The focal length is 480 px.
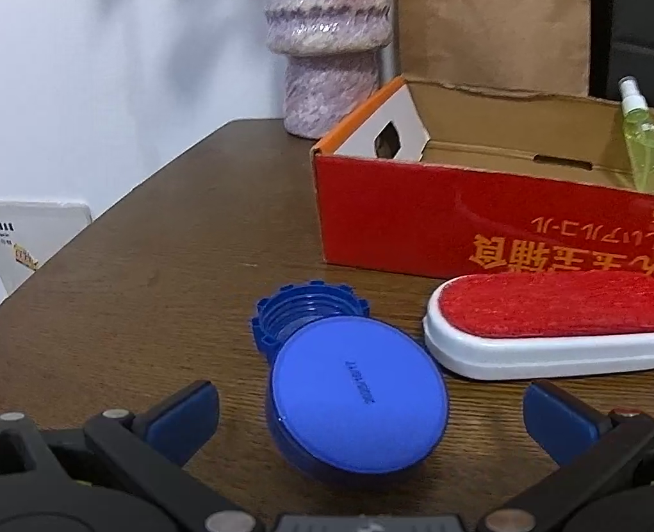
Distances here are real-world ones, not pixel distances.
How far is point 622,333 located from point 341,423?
0.13 m

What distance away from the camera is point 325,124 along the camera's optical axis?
1.589ft

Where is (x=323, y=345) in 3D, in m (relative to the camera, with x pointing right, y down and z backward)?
(-0.002, 0.029, -0.174)

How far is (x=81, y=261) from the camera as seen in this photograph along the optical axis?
320 millimetres

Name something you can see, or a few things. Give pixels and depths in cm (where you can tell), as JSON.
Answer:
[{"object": "blue cap", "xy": [308, 316]}, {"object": "red-and-white lint brush", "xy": [580, 329], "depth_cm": 18.2}, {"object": "round blue lidded container", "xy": [359, 397], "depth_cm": 16.2}]

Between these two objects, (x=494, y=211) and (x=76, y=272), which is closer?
(x=494, y=211)

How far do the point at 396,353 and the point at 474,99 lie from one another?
0.32 m

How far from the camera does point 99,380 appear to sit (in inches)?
8.63

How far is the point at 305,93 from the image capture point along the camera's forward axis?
0.47 m

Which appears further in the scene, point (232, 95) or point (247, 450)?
point (232, 95)

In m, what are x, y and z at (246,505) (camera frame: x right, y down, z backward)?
(-0.031, 0.088, -0.159)

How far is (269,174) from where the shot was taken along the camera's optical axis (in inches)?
16.73

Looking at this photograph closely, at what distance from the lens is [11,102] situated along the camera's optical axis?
73.0 cm

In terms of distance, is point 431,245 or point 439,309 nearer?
point 439,309

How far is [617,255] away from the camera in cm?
21.9

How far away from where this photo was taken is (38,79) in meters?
0.69

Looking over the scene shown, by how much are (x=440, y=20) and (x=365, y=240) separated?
31.4 cm

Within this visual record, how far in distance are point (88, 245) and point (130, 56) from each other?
42.5 cm
